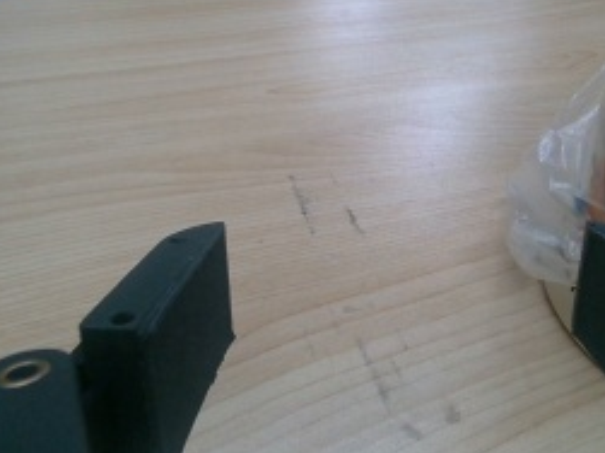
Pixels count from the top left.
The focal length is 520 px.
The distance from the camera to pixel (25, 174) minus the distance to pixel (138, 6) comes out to -0.134 metres.
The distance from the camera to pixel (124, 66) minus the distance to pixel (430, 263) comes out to 0.107 metres.
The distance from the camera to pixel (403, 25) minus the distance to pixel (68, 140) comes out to 0.111 metres.
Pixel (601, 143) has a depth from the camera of 0.170 metres.
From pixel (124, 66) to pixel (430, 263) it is 0.231 metres.
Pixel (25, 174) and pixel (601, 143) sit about 0.253 metres from each other.
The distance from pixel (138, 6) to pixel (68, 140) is 0.165 metres.
